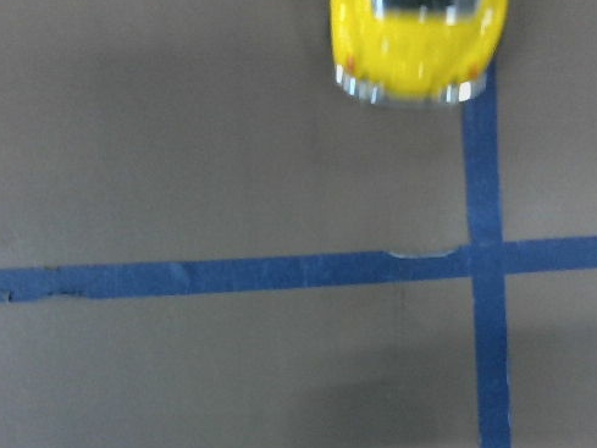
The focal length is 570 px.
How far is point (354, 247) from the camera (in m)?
0.172
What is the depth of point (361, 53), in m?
0.138
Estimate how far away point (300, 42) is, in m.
0.166
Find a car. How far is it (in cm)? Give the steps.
Position in the image: (419, 42)
Edges: (332, 45), (497, 45)
Size in the image = 497 - 332 = 165 px
Physical size ≈ 4.2 cm
Distance = focal length * physical size / size in the image = 570 * 4.2 / 165 = 14.5 cm
